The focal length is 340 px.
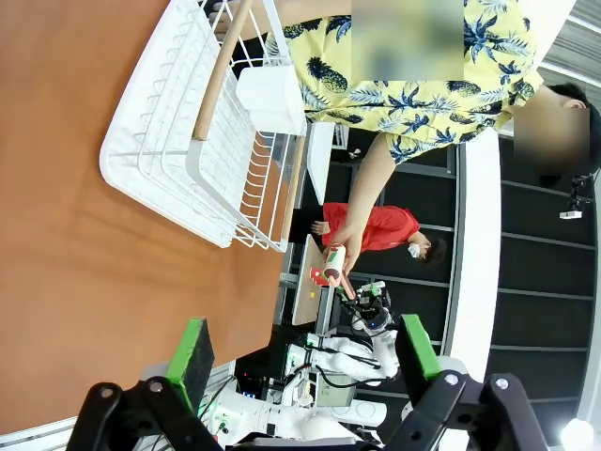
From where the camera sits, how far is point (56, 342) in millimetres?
285

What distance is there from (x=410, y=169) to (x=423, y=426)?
4.140 m

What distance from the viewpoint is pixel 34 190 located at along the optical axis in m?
0.250

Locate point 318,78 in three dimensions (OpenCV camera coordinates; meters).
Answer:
(0.043, -0.355, 0.742)

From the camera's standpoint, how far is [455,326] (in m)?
3.313

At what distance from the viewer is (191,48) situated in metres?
0.479

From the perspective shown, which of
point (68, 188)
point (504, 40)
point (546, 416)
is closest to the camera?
point (68, 188)

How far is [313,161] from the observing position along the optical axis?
1.406 m

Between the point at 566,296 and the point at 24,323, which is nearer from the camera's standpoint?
the point at 24,323

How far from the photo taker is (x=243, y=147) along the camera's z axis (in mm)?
763

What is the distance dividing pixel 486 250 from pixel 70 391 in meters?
3.891

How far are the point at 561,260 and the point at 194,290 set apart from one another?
4.208 metres

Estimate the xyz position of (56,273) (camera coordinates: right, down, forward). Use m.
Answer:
(-0.253, 0.045, 0.289)

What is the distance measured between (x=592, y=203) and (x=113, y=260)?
4.938 meters

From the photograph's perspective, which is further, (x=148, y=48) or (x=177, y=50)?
(x=177, y=50)

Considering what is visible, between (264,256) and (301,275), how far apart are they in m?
1.006

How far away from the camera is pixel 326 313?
3342mm

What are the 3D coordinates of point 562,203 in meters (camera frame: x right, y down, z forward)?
(3.249, -0.337, 3.337)

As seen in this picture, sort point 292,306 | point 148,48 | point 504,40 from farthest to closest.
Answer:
point 292,306, point 504,40, point 148,48

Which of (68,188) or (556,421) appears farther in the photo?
(556,421)

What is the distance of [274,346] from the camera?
6.838ft

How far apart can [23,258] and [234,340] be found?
0.667 m

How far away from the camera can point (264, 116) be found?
61.7 centimetres
